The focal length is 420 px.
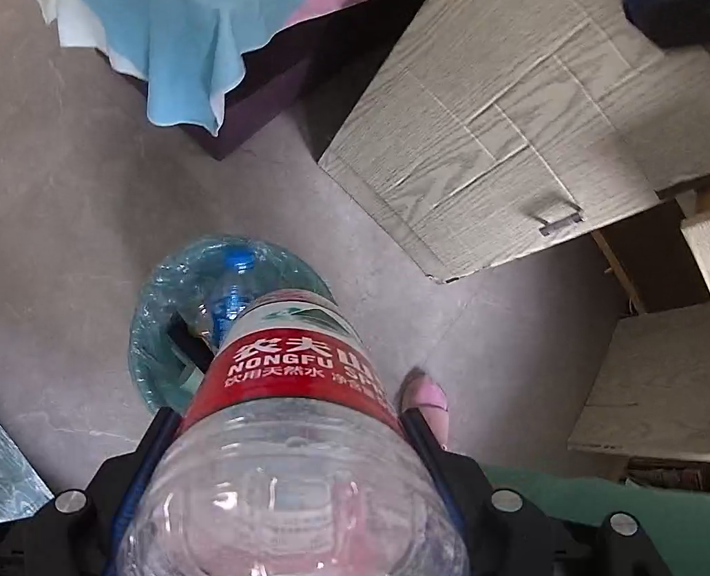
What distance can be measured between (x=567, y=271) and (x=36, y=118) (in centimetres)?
119.7

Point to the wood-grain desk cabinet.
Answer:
[494,115]

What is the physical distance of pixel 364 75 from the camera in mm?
860

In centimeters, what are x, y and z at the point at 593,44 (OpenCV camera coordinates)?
(22.7, -22.4, 29.9)

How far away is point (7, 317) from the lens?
0.476m

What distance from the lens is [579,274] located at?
1.002 m

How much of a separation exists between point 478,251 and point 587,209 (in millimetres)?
201

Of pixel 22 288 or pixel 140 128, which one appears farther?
pixel 140 128

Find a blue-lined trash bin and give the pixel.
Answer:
[150, 329]

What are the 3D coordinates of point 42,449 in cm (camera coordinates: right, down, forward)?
(-44.2, 22.9, 45.6)

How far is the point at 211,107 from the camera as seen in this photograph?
45.7cm

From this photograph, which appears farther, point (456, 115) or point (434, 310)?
point (434, 310)

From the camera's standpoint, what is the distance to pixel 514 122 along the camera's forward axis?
424 millimetres

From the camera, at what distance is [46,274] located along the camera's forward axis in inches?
20.37

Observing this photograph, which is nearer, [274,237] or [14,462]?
[14,462]

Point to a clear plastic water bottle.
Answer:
(288, 508)

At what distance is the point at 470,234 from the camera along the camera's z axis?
599 millimetres

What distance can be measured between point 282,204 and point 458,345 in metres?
0.411

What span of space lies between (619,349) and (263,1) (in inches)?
43.70

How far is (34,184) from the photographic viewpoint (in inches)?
21.02
